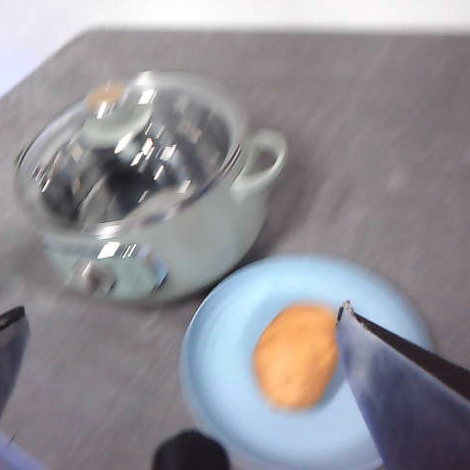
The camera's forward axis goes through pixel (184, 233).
Input: Report x, y, z in cm for the potato, relative to the camera, with axes x right, y down, z forward.
Output: [8.5, 9.3, 33.7]
Input: Assuming the axes x right, y down, z forward, what is the location of the steamer in cm relative to the camera?
Output: [-3.2, -5.7, 54.3]
